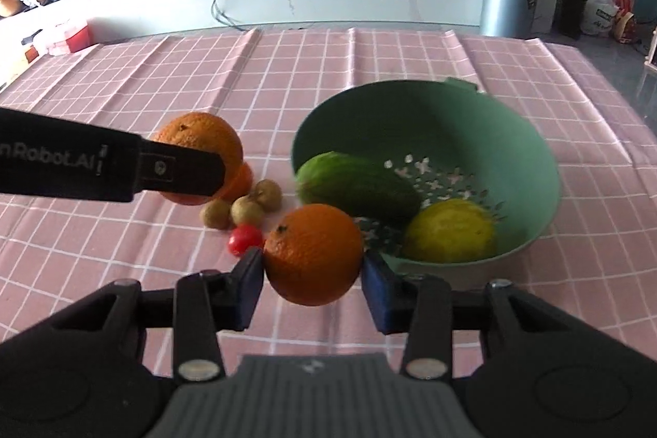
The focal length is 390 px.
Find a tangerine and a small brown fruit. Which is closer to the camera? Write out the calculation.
Tangerine: pixel (312, 255), depth ~ 12.2 cm
Small brown fruit: pixel (266, 192), depth ~ 32.0 cm
Depths: 12.2 < 32.0
Closer: tangerine
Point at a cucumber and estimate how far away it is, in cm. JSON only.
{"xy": [358, 187], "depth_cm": 21.0}
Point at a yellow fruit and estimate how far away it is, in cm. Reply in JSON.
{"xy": [453, 231], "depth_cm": 22.9}
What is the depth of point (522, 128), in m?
0.277
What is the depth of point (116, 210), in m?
0.335
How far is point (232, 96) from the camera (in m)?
0.479
